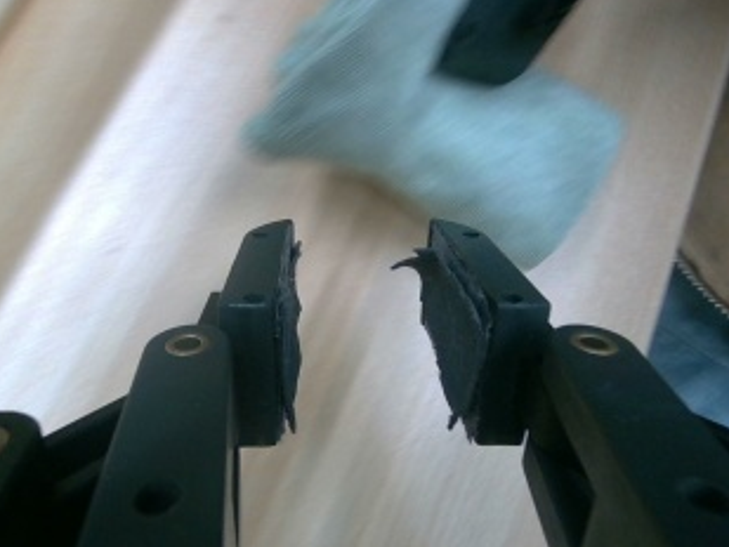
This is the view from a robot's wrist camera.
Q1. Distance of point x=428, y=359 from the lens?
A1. 5.8 in.

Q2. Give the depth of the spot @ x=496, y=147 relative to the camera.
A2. 4.8 in.

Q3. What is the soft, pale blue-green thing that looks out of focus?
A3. It looks like a piece of ribbed or woven cloth.

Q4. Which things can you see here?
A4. Gripper jaws, pale blue-green fabric, a light wooden-looking surface, a dark object over the fabric, blue material with a zip-like edge

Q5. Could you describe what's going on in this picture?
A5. A dark gripper with two open jaws, their inner pads ragged at the edges, is held over a pale wooden-looking surface. Beyond it lies a blurry light blue-green piece of fabric, with another dark object over it. Some blue material with a zip-like edge shows at the right side.

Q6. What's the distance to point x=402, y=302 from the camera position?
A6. 5.9 in.

